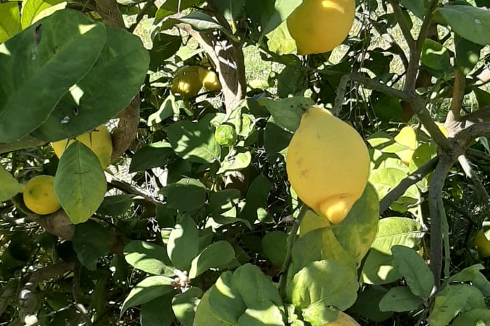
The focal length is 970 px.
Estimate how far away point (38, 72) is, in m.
0.70
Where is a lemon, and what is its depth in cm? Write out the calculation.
Location: (326, 164)
Edges: (315, 106), (338, 222)
Apparent span = √((338 − 315)² + (222 − 106)²) = 118 px
Physical span ≈ 9.9 cm
Distance = focal length × physical span ÷ apparent span = 970 × 9.9 ÷ 118 = 81.4 cm
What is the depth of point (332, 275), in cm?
76.8
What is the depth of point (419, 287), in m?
1.01
